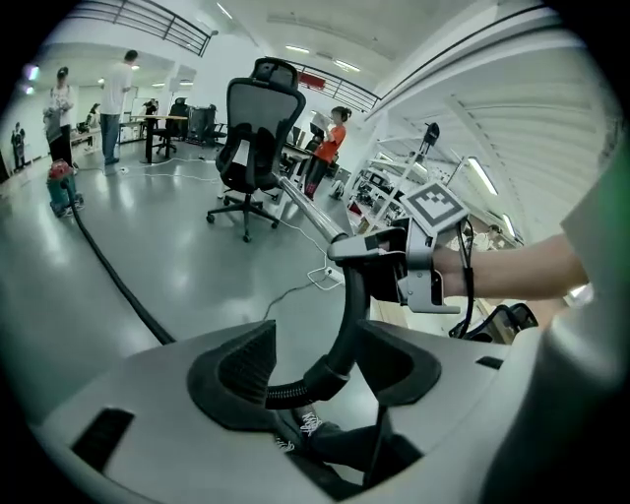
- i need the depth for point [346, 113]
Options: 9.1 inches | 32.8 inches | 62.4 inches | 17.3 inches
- 62.4 inches
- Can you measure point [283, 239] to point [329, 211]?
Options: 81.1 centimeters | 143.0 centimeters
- 143.0 centimeters
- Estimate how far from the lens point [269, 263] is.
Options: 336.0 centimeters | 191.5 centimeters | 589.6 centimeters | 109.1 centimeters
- 109.1 centimeters
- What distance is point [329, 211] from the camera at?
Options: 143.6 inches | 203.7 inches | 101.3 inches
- 101.3 inches
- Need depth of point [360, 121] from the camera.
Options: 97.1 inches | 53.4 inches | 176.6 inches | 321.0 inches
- 176.6 inches
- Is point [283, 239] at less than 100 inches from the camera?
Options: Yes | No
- Yes
